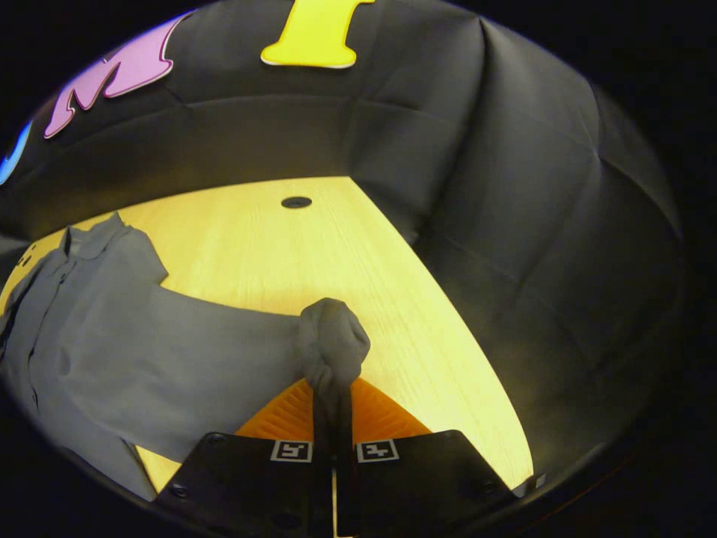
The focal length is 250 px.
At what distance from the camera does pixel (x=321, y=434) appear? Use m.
0.074 m
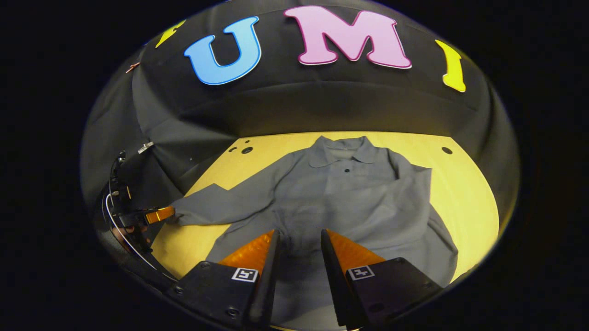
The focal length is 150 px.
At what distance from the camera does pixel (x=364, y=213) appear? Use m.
0.266 m
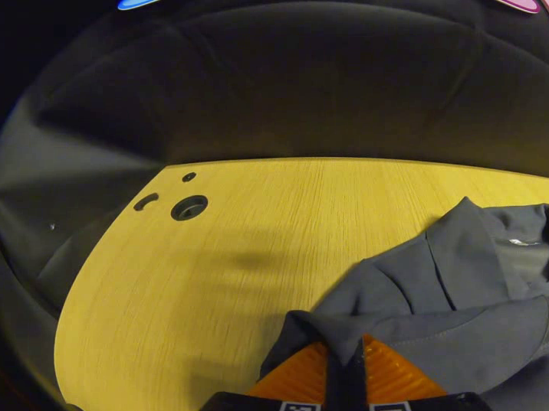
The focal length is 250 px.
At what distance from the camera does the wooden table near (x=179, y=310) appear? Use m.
0.191 m
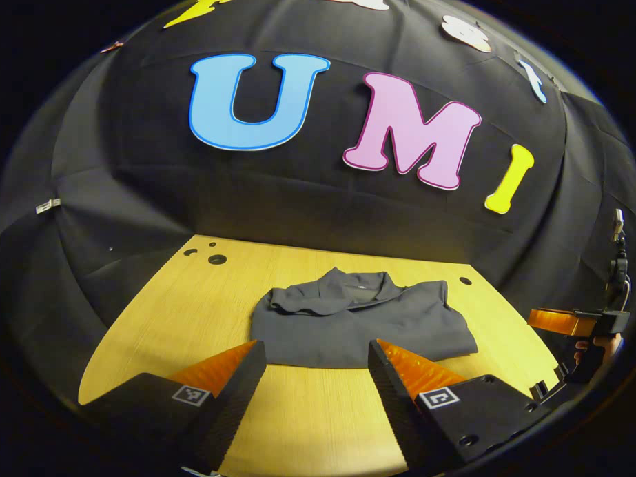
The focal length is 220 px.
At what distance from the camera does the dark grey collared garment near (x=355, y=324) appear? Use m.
0.444 m
